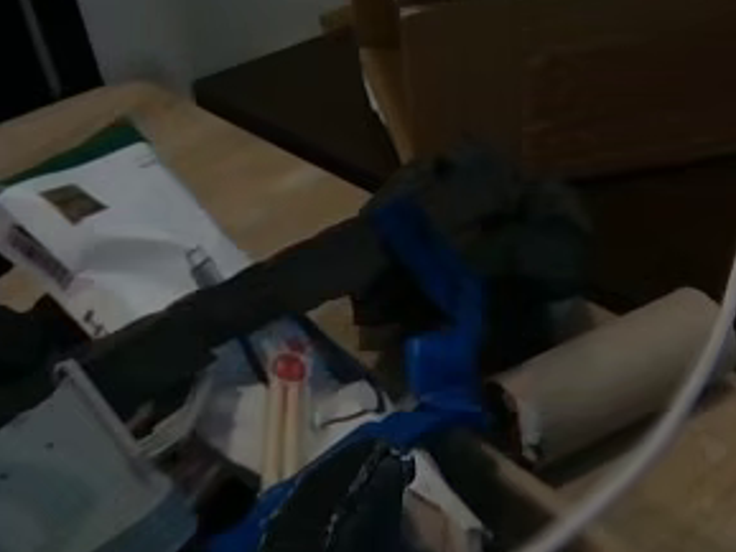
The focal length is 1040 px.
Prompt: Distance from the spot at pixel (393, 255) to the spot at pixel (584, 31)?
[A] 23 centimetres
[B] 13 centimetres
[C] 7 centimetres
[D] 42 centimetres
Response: A

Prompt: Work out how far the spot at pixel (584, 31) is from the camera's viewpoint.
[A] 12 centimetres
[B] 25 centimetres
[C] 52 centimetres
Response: C

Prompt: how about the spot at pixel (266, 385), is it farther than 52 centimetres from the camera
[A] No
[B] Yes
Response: A

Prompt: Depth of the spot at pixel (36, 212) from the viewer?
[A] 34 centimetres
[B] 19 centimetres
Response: A

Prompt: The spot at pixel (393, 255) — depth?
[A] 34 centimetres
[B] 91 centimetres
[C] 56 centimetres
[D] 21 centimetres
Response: A

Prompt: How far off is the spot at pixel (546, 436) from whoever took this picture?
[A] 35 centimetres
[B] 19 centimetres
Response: A

